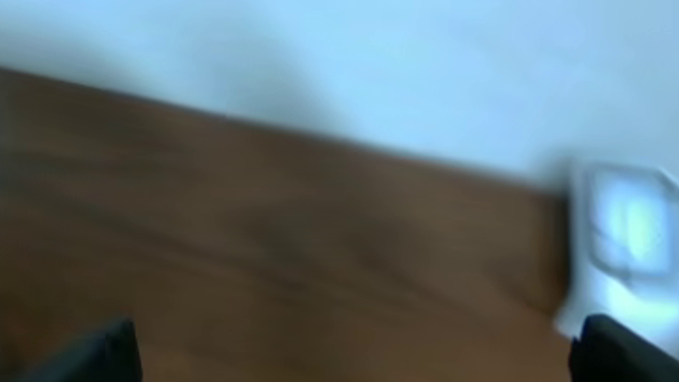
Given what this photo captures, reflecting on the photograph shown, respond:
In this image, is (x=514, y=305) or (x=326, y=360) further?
(x=514, y=305)

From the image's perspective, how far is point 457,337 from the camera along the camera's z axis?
46.9 cm

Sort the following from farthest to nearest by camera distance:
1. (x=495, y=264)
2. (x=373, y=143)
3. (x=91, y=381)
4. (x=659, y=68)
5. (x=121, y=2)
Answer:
(x=373, y=143), (x=495, y=264), (x=121, y=2), (x=659, y=68), (x=91, y=381)

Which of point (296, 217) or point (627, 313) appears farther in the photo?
point (296, 217)

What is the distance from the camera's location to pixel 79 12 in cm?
48.6

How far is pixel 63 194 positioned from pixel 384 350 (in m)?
0.277

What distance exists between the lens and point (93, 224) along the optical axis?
18.74 inches

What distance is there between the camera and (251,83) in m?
0.516

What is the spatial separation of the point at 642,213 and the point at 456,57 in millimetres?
181

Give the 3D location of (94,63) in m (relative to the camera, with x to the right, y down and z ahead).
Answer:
(-0.214, -0.112, 0.530)

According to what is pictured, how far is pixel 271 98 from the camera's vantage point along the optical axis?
0.526 meters

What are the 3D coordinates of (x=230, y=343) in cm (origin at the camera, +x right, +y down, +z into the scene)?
(-7.6, 10.6, 44.1)

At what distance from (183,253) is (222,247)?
30 mm

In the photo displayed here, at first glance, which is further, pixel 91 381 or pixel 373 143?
pixel 373 143

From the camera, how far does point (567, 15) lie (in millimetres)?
407

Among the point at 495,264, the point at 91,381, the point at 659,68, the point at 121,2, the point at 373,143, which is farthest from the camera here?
the point at 373,143

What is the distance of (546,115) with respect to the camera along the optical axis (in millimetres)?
482

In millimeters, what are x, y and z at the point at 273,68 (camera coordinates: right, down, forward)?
(-54, -101, 497)

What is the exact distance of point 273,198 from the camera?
1.687 ft

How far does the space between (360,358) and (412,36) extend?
237 millimetres

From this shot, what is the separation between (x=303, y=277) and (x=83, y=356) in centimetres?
39.5

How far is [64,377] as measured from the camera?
81mm

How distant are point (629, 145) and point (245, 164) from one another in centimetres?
32.0
